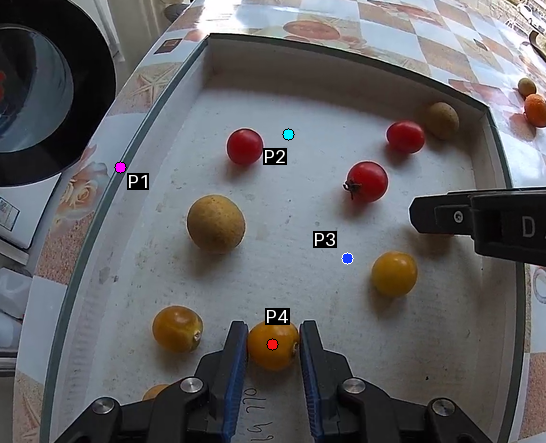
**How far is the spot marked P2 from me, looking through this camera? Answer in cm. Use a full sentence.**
The spot marked P2 is at a depth of 17.4 centimeters.

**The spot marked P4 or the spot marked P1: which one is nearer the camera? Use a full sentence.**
From the camera's viewpoint, the closer of the spot marked P4 and the spot marked P1 is the spot marked P4.

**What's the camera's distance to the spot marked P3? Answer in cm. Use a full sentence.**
The camera sees the spot marked P3 at a depth of 14.1 centimeters.

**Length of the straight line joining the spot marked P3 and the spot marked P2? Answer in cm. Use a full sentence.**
The estimated distance from the spot marked P2 to the spot marked P3 is 8.3 centimeters.

